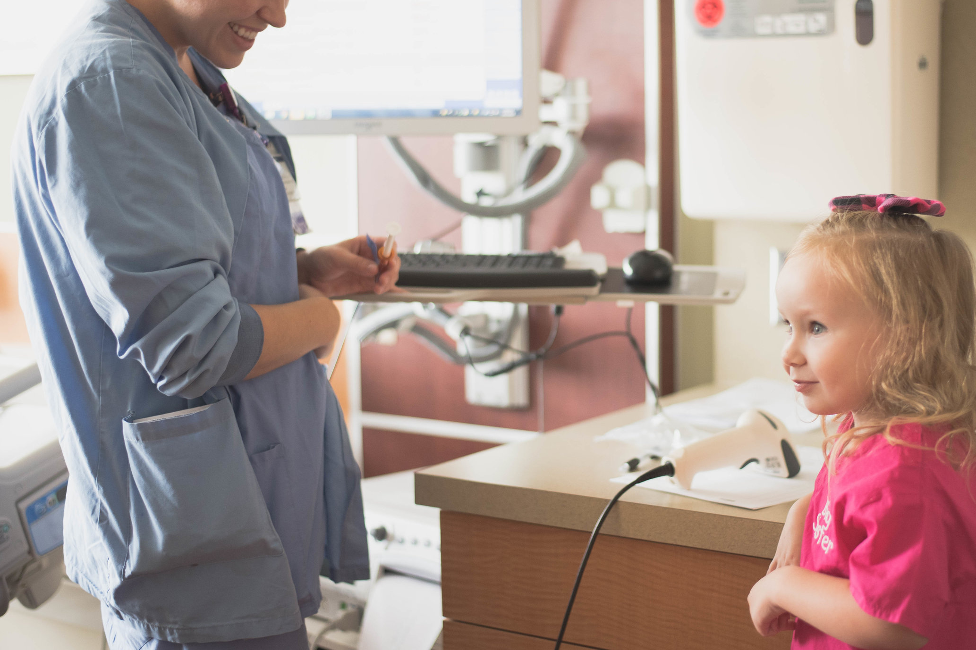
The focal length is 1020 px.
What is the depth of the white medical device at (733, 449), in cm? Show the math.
Endpoints: (664, 458), (791, 443)
Actual size: about 14.4 cm
Size in the image = sqrt((791 - 664)^2 + (458 - 443)^2) = 128 px
Depth = focal length * actual size / size in the image = 1020 * 14.4 / 128 = 114.8 cm
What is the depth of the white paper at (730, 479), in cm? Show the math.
Endpoints: (640, 486), (816, 447)
Actual size: about 19.6 cm
Size in the image = sqrt((816 - 640)^2 + (486 - 447)^2) = 180 px
Depth = focal length * actual size / size in the image = 1020 * 19.6 / 180 = 111.1 cm
